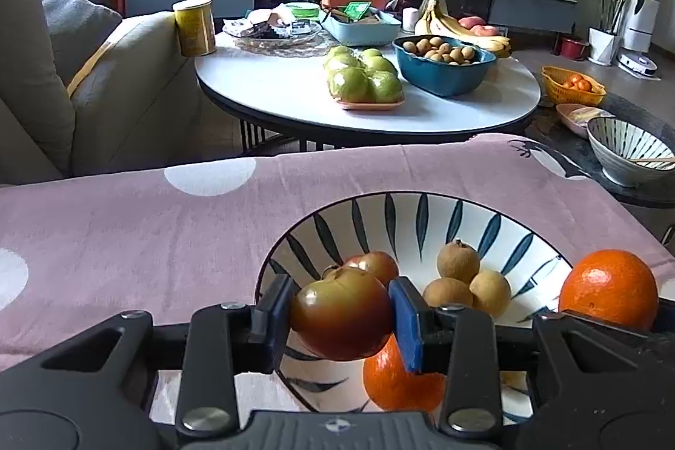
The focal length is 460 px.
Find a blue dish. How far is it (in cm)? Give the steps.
Position in the image: (443, 80)
Edge pixels: (395, 49), (482, 80)
Size in pixels = sqrt((482 - 395)^2 + (80 - 49)^2) = 92 px
Actual size: about 17.0 cm
Depth = focal length * actual size / size in pixels = 460 * 17.0 / 92 = 85.0 cm
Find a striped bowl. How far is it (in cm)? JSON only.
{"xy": [409, 225], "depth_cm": 28.3}
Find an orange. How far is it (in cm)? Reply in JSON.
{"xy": [611, 285], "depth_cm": 13.0}
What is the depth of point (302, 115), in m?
0.690
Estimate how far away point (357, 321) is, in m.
0.118
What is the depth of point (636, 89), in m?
2.381
